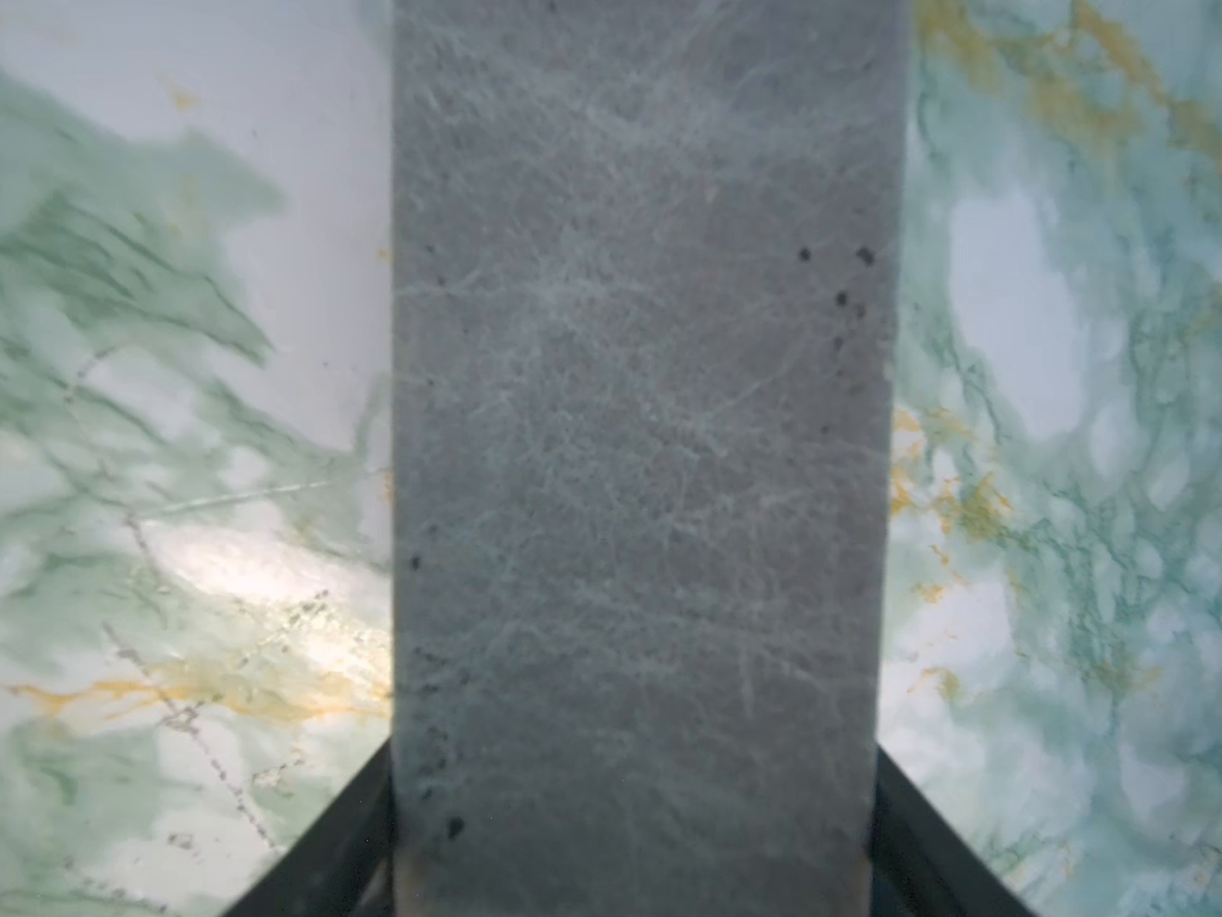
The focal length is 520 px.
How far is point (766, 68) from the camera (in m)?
0.061
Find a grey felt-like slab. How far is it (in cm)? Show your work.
Location: (641, 403)
Edge pixels: (394, 462), (888, 464)
Span in pixels = √((888 - 394)² + (464 - 462)²) = 494 px
Physical span ≈ 6.3 cm
Depth = focal length × physical span / span in pixels = 520 × 6.3 / 494 = 6.6 cm
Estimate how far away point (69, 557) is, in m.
0.099
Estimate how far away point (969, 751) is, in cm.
19.3
